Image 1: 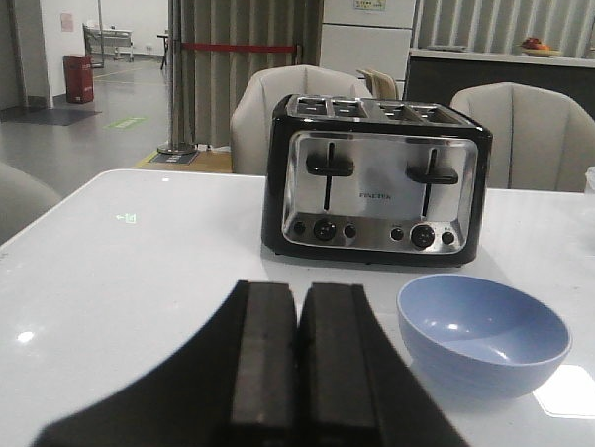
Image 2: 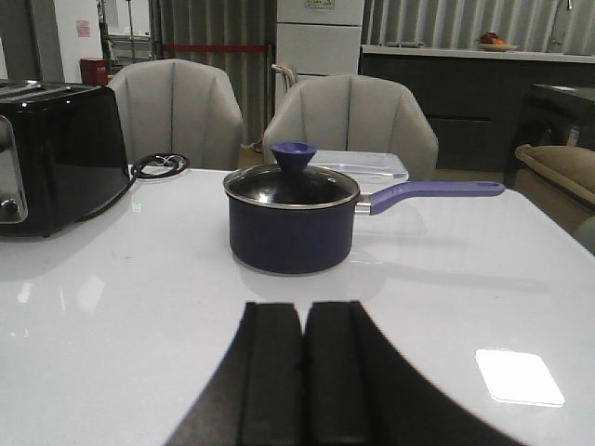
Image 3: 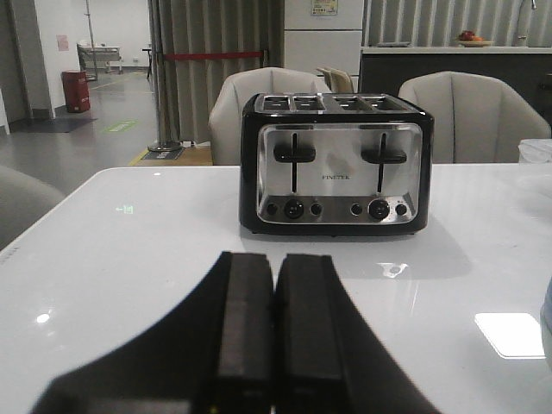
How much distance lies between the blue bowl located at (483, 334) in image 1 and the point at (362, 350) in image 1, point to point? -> 15.9 inches
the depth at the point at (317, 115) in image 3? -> 21.4 inches
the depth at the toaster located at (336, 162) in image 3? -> 22.0 inches
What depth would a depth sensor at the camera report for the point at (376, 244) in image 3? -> 22.9 inches
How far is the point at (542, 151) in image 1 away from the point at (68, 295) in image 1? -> 51.0 inches
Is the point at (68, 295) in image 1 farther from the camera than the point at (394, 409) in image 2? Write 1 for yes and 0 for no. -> 1
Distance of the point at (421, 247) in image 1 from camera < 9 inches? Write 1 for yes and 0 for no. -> 0
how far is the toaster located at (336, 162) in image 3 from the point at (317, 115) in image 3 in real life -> 2.7 inches
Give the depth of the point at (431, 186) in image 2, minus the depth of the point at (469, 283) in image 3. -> 3.3 inches
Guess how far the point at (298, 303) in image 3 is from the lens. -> 3.6 inches
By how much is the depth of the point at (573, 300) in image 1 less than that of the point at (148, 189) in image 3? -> 9.3 inches
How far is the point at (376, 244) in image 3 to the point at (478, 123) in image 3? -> 39.0 inches
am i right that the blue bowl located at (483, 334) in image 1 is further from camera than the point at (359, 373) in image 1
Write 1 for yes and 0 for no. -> 1
